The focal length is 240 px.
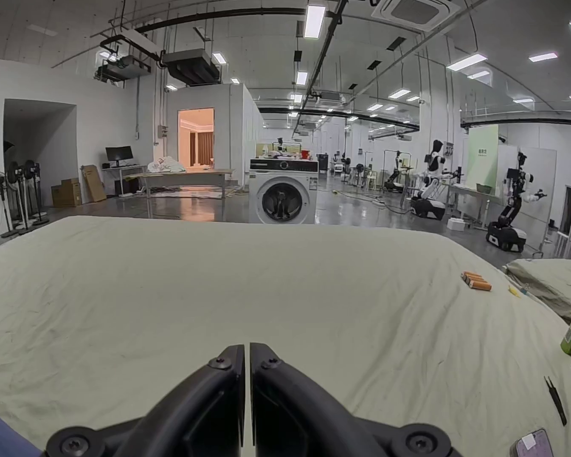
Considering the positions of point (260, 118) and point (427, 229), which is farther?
point (260, 118)

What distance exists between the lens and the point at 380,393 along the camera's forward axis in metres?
0.261

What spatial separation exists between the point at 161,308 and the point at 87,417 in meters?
0.254

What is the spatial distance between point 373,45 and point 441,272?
8.909 meters

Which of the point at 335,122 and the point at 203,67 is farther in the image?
the point at 335,122

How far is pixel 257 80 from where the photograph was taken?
25.859 feet

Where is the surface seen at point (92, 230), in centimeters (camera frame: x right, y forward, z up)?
(-80.3, 79.1, 0.3)

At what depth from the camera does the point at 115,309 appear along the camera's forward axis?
0.367 meters

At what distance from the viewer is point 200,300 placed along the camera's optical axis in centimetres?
44.4

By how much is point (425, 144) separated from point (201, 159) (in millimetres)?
6799

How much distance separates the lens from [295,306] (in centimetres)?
45.2

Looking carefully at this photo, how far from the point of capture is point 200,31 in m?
5.904

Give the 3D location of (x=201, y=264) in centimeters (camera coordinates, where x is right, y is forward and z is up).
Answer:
(-21.7, 59.8, -9.4)

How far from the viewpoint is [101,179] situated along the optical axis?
4685 mm

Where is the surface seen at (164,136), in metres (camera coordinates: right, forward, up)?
(-3.499, 6.254, 2.806)

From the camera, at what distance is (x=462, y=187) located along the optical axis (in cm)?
394.5

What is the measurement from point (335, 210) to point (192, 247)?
12.873 feet

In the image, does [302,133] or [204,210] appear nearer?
[204,210]

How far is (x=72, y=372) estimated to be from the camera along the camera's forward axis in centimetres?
20.9

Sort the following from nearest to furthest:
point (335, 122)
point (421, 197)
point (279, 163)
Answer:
point (279, 163)
point (421, 197)
point (335, 122)

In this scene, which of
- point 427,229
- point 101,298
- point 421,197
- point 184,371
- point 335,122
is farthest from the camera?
point 335,122

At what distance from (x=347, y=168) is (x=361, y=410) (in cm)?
794.0

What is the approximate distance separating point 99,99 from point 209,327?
667.8 centimetres
